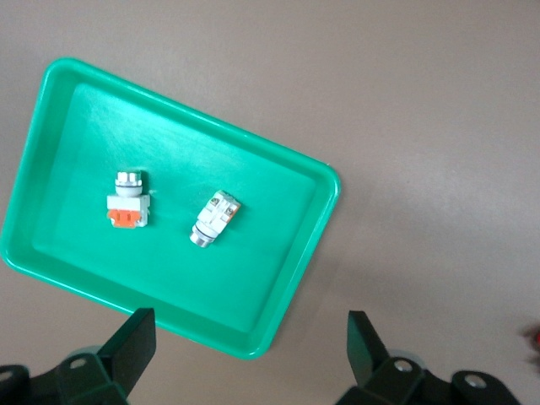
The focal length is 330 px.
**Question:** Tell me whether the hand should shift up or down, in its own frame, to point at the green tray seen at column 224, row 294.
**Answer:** down

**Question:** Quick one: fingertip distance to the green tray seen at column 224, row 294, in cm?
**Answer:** about 25.2cm

